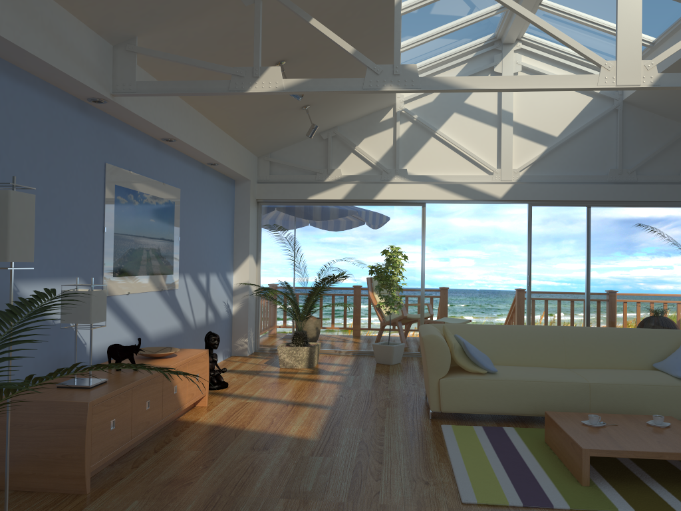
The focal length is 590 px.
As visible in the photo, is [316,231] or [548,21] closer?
[548,21]

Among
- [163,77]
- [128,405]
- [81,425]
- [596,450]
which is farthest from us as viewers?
[163,77]

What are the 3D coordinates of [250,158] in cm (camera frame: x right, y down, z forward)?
(-113, -121, 737)

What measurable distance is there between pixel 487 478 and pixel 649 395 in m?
1.77

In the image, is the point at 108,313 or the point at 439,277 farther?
the point at 439,277

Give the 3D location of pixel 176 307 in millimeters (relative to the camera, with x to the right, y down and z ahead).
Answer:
(-1532, 488, 5512)

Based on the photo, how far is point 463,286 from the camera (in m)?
14.0

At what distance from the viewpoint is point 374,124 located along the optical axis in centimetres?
765

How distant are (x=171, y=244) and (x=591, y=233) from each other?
199 inches

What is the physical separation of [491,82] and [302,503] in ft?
8.54

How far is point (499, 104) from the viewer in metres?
7.51

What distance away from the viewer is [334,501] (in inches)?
114

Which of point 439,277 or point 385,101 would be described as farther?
point 439,277

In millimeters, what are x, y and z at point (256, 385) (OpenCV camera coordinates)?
(-799, 1235, 5603)

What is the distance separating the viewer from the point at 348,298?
767cm

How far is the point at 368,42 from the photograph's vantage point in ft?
17.4

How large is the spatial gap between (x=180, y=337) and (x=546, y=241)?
4578 mm

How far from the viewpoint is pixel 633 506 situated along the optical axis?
9.39 feet

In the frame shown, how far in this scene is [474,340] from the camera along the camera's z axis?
5040mm

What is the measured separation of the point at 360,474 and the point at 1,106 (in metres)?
2.73

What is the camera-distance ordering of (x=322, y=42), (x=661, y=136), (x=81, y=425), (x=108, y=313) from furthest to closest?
(x=661, y=136) → (x=322, y=42) → (x=108, y=313) → (x=81, y=425)

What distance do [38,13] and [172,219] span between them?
98.8 inches

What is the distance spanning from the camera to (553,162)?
743 cm
